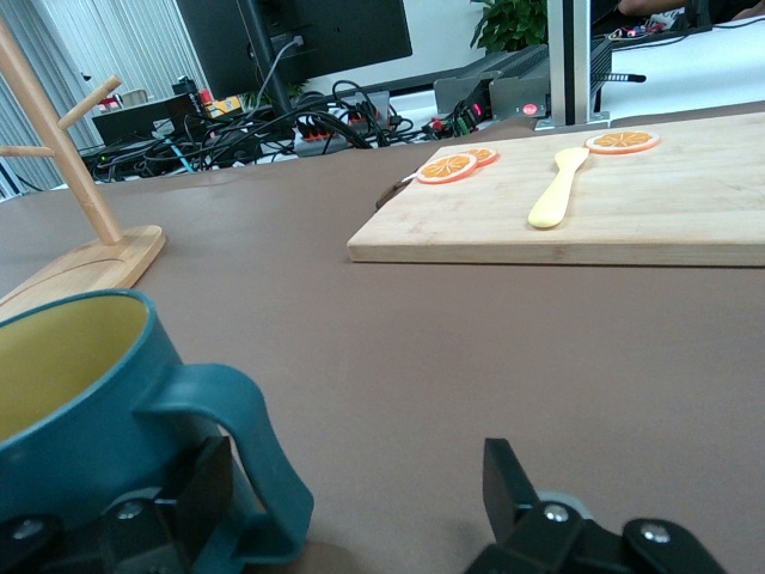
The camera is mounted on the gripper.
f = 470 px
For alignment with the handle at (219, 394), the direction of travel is left.
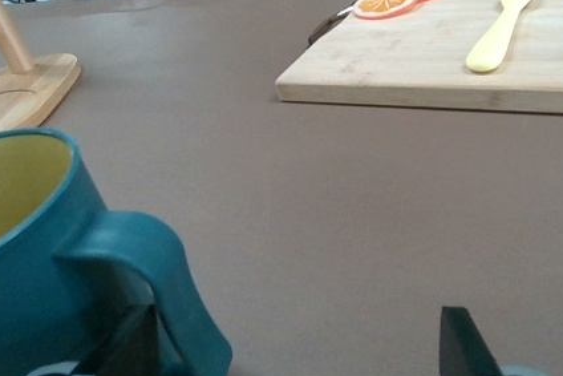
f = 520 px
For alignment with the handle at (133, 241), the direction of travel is left.
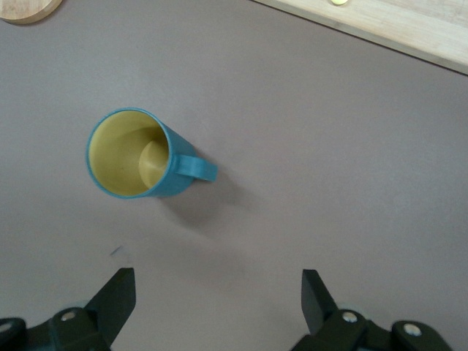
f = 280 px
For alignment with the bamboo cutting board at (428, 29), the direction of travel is right.
